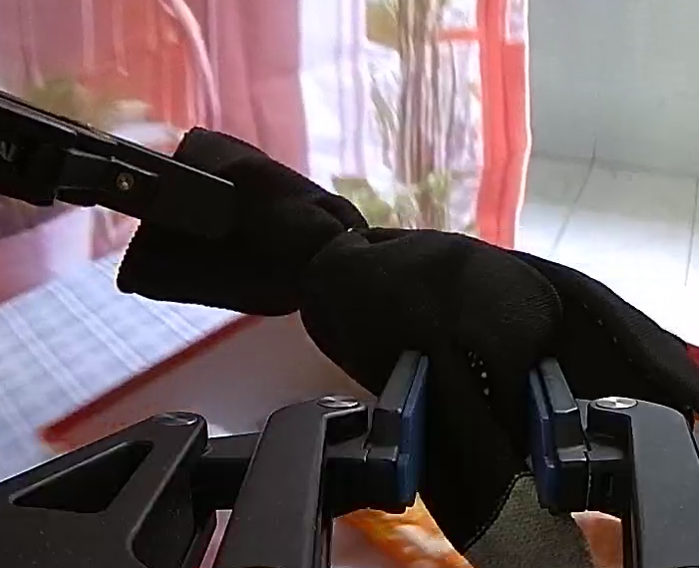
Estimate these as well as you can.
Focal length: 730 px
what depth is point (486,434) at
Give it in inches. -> 5.3 inches
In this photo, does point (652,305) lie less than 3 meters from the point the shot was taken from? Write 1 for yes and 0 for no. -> 1
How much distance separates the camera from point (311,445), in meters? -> 0.087 meters
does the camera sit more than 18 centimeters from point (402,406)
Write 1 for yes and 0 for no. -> 0
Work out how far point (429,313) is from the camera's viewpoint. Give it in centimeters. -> 14.8 centimeters
